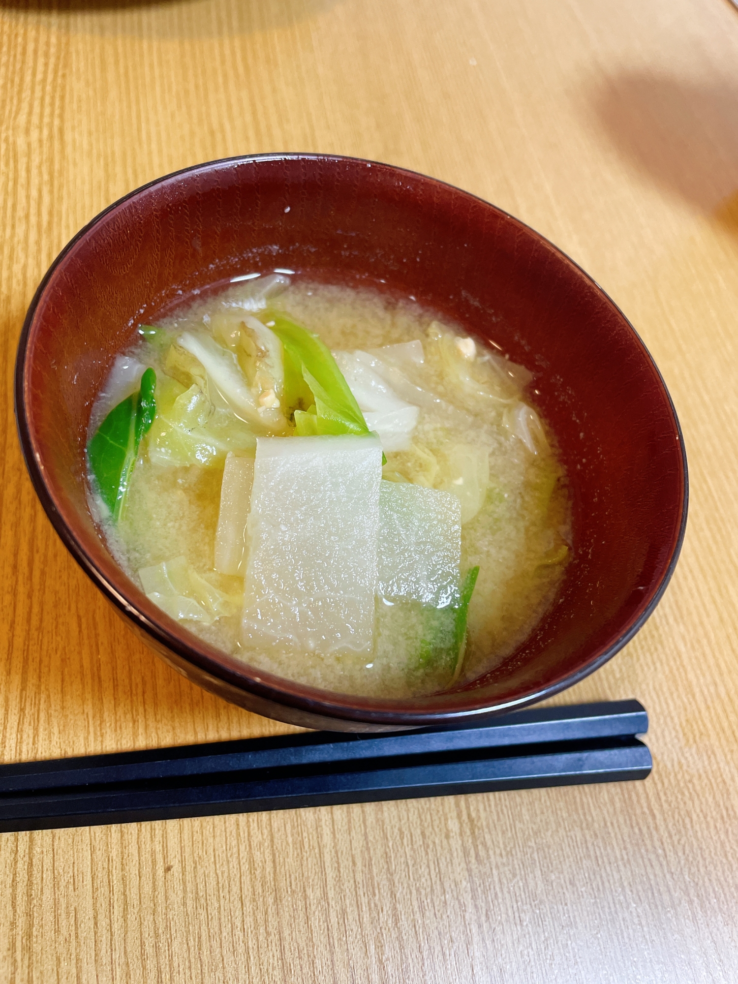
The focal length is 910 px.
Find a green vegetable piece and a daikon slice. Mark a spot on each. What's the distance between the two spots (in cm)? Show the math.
Green vegetable piece: at (121, 444), depth ≈ 16.8 cm
Daikon slice: at (314, 543), depth ≈ 16.0 cm
Gap in the image plane ≈ 4.1 cm
Depth gap = 16.8 - 16.0 = 0.8 cm
Distance = √(gap in the image plane² + depth gap²) = √(4.1² + 0.8²) = 4.2 cm
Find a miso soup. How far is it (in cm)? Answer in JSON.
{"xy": [331, 486], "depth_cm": 16.3}
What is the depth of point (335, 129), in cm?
23.8
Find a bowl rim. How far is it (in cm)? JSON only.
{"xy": [274, 683], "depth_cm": 12.7}
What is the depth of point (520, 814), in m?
0.16
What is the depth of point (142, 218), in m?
0.17
